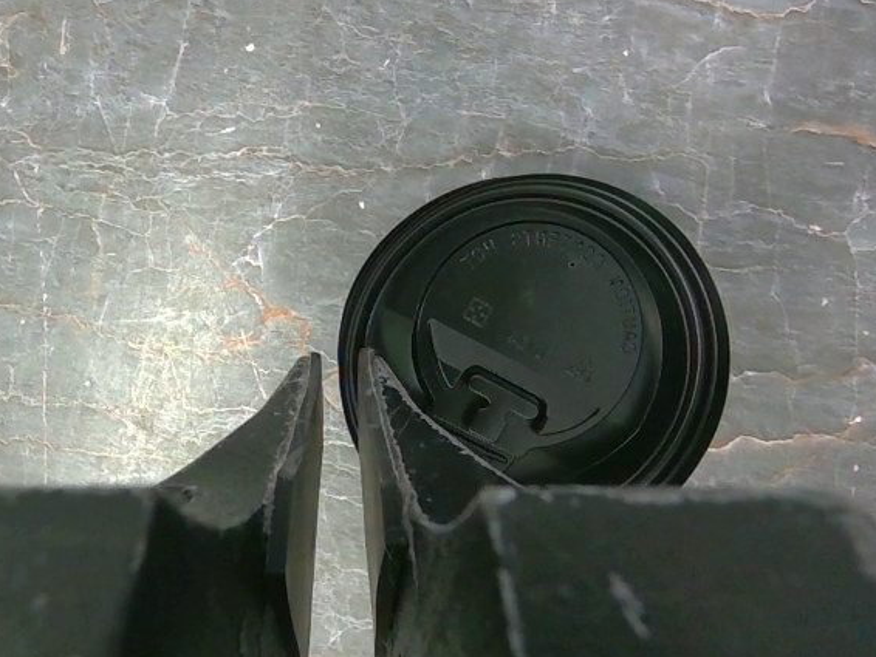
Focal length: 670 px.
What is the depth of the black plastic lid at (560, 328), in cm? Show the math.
Actual size ≈ 10.1 cm
Edge pixels: (343, 325), (726, 332)
Apparent size = √((726 - 343)² + (332 - 325)²) = 383 px
Depth = focal length · actual size / apparent size = 670 · 10.1 / 383 = 17.7 cm
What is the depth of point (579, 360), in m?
0.18
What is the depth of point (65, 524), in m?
0.03
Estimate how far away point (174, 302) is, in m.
0.23
